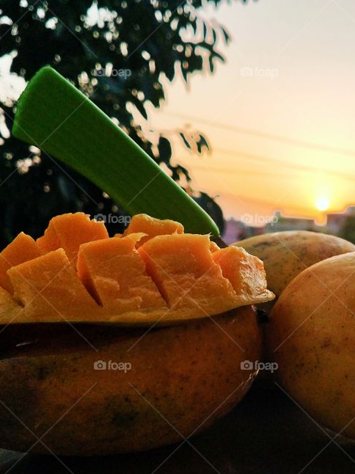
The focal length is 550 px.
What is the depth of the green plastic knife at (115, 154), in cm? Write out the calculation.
Edges: (21, 93), (217, 239)
True size across the line of sight ≈ 8.9 cm
Size in the image = √((217 − 21)² + (239 − 93)²) = 244 px
Depth = focal length × true size ÷ size in the image = 550 × 8.9 ÷ 244 = 20.1 cm
